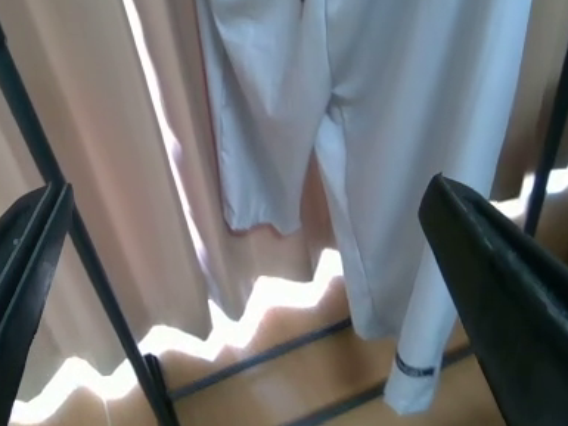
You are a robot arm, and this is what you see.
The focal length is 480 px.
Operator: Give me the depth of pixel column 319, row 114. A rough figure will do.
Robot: 23in.
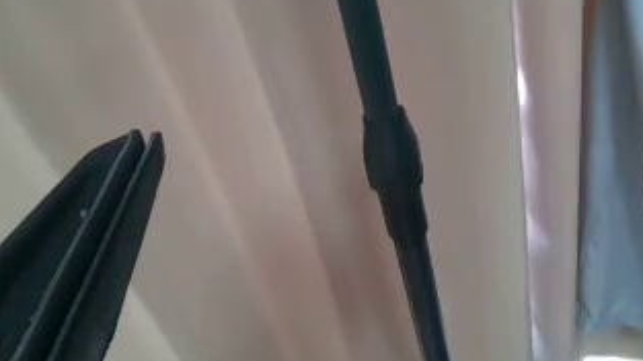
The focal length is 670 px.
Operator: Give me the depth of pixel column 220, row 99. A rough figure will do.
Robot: 21in.
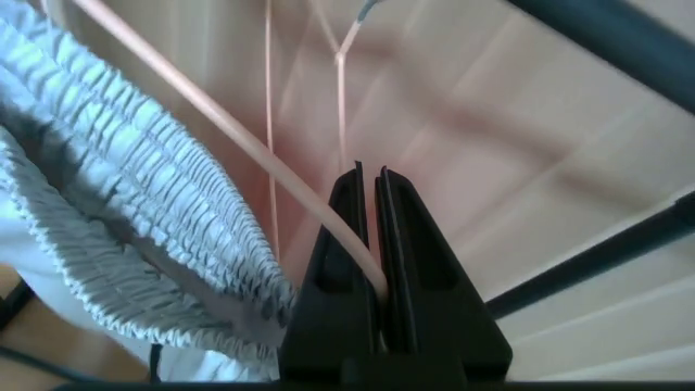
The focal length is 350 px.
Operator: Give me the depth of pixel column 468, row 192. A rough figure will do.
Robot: 20in.
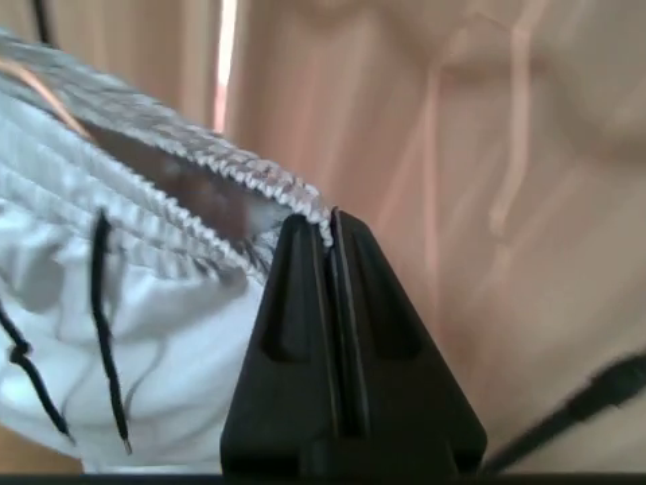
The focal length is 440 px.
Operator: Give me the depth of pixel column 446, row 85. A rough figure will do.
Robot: 21in.
